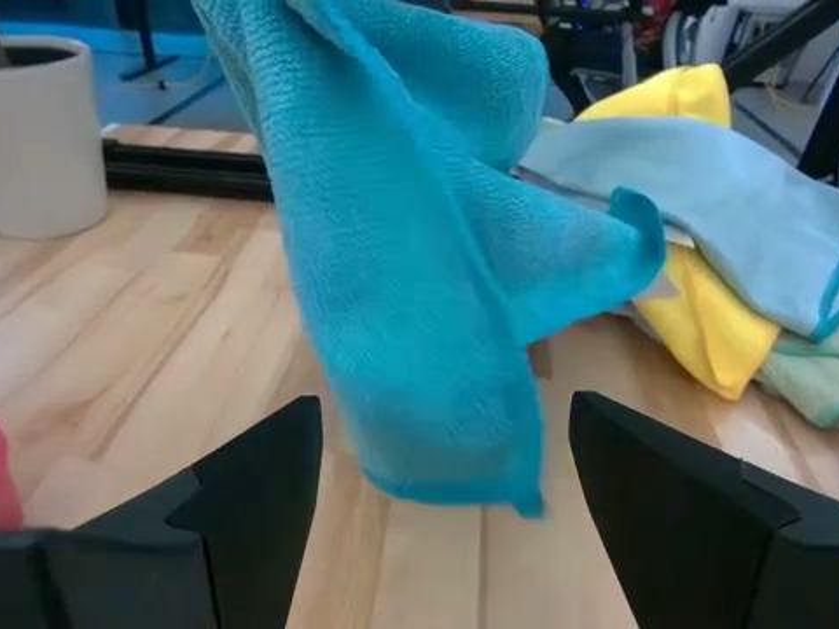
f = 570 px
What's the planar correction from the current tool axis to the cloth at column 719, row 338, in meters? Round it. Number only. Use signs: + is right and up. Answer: 0.19, -0.08
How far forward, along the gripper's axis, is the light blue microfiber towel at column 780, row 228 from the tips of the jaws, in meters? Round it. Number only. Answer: 0.30
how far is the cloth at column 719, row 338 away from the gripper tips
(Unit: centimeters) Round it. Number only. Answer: 31
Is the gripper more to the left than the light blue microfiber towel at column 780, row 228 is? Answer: yes
